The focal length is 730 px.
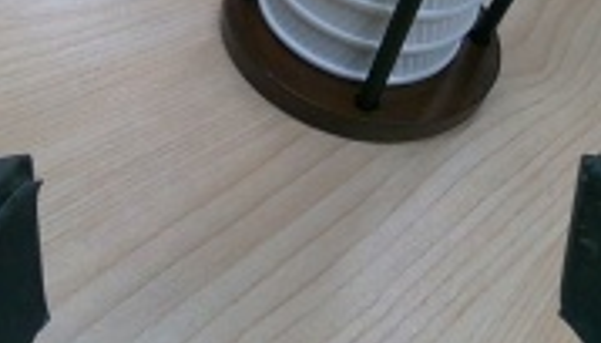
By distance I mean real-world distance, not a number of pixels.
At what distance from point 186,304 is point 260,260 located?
2.7 centimetres

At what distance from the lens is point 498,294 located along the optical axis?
23.1cm

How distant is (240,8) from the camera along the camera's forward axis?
265mm

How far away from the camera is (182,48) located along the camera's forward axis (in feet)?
0.857

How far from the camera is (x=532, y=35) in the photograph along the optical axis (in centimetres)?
31.6

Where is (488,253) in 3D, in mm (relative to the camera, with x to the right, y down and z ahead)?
(59, 26, 239)

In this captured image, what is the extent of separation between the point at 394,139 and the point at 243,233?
0.222 ft

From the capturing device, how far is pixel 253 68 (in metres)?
0.254

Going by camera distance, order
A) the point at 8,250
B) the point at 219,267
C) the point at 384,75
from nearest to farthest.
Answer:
the point at 8,250
the point at 219,267
the point at 384,75

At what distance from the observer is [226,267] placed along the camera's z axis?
8.38 inches

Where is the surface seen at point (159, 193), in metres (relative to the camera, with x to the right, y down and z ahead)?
(-0.044, 0.007, 0.222)

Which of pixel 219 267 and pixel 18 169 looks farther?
pixel 219 267

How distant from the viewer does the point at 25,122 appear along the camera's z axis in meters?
0.225

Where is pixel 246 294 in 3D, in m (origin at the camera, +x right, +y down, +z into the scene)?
(-0.016, 0.035, 0.210)

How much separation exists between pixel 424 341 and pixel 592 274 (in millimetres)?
123

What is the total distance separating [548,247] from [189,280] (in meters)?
0.120

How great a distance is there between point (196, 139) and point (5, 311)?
0.158m

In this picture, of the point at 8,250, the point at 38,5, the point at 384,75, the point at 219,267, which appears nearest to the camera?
the point at 8,250

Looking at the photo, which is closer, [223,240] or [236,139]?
[223,240]

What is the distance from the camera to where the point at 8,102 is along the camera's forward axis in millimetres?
228

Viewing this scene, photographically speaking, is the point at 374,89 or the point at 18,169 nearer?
the point at 18,169

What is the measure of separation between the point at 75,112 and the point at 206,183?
0.049 m

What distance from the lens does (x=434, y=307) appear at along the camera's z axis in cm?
22.2
